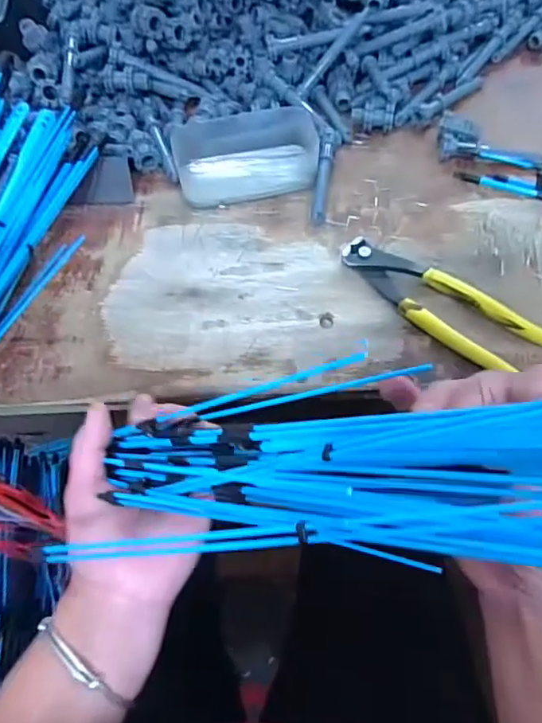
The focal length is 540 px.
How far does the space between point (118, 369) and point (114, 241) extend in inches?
4.73

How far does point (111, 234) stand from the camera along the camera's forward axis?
0.452 m

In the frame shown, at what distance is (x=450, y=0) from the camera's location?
21.04 inches

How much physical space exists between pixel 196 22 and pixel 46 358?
343 mm

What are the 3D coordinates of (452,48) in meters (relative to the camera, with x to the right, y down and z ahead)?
(0.178, -0.306, 0.528)

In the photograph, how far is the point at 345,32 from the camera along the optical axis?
496 millimetres

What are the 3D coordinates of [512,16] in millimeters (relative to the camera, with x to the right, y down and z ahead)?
(242, -346, 540)

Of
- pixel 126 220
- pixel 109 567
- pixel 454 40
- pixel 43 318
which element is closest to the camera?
pixel 109 567

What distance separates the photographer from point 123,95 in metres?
0.511

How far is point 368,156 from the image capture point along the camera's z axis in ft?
1.602

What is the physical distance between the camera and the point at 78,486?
11.64 inches

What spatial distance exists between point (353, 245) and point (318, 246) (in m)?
0.030

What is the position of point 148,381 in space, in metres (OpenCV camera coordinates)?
(-0.087, 0.014, 0.388)

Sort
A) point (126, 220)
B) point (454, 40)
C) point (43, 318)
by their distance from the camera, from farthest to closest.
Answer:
point (454, 40) > point (126, 220) > point (43, 318)

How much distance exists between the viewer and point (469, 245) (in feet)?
1.412

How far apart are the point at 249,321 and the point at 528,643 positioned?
266 millimetres

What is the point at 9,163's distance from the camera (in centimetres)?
41.1

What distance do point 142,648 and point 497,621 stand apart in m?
0.179

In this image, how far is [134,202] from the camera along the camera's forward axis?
466 mm

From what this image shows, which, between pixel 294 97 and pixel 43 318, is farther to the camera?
pixel 294 97

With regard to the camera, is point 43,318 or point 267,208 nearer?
point 43,318

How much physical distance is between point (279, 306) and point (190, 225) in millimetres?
111
